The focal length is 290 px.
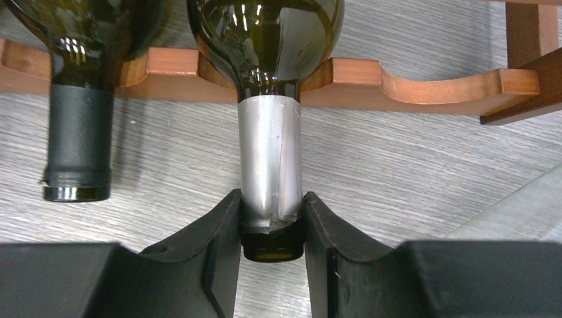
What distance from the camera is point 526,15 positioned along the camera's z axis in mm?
171

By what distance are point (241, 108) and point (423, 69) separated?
0.147 m

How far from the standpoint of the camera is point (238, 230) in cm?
12.9

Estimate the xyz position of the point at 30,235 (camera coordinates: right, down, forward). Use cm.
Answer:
(-14.9, 4.4, 17.1)

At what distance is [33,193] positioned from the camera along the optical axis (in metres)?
0.174

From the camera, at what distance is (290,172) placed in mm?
121

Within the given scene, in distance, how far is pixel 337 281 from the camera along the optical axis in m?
0.066

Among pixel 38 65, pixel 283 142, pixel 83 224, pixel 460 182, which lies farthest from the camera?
pixel 460 182

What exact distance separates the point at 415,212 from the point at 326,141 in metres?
0.076

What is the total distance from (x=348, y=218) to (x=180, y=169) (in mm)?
113

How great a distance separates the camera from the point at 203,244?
0.079 m

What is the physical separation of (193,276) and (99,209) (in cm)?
14.6

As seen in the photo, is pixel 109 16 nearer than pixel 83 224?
Yes

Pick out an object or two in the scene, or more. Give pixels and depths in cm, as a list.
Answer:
- scalloped rail [422, 85]: 17.7 cm
- wine bottle [268, 39]: 11.2 cm

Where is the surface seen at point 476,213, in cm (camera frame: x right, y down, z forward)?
(13.5, 3.5, 19.3)

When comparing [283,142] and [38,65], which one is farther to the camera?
[38,65]

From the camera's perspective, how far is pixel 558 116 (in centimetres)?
20.4

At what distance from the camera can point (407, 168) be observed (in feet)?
0.632
